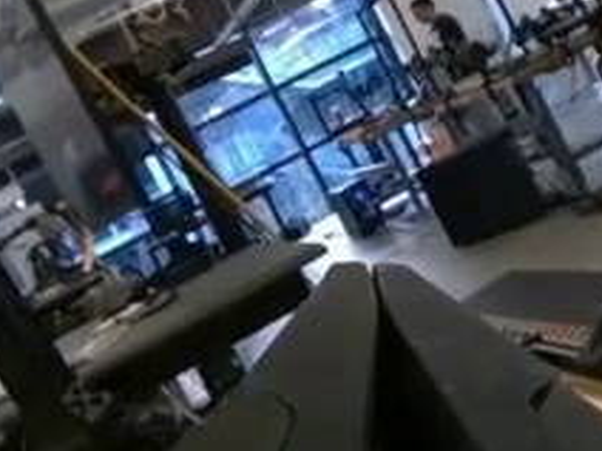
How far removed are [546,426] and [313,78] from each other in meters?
5.079

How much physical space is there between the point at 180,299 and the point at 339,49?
3.862m

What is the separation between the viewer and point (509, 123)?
4.648 meters

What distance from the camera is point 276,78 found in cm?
508.9

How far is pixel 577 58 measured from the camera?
415.4 centimetres

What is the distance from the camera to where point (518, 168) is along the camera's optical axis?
180.79 inches

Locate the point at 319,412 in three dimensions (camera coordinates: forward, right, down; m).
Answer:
(0.070, 0.001, 0.014)

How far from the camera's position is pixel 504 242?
452.2 cm

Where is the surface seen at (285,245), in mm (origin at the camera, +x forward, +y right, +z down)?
(1355, -23, 27)

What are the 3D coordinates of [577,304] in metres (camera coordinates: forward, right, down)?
(3.189, 0.943, 0.266)

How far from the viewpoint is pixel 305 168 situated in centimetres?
512.2

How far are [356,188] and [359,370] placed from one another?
16.566ft

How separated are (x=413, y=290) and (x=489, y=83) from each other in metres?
4.626

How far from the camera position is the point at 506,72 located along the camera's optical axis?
444.7 centimetres

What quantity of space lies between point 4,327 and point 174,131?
0.923m

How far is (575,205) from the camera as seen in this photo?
177.52 inches

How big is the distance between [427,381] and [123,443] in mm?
746

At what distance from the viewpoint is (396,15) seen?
493.7 centimetres
